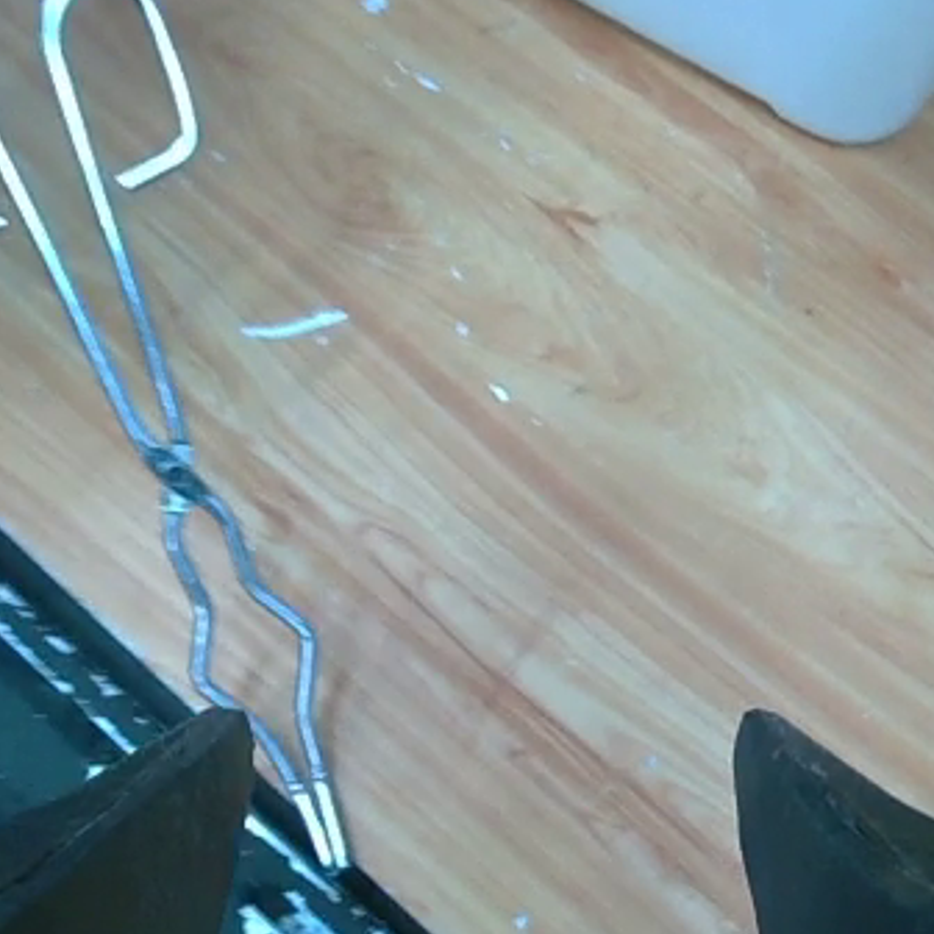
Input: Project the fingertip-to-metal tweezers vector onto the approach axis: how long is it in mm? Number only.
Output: 173
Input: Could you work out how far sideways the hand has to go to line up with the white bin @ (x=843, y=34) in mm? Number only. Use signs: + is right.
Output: +101
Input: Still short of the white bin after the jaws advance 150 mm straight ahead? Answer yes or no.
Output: yes
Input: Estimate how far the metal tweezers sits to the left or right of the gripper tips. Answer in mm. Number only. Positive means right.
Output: -110
